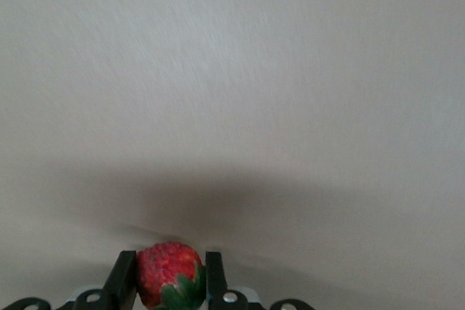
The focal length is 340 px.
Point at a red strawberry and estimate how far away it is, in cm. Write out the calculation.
Position in the image: (171, 271)
Edge pixels: (138, 283), (204, 278)
Size in pixels = √((204 - 138)² + (283 - 278)²) = 66 px
Actual size ≈ 2.8 cm
Depth = focal length × actual size / size in pixels = 340 × 2.8 / 66 = 14.4 cm
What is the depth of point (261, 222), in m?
0.169
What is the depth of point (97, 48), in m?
0.165
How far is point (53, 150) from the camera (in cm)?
16.9
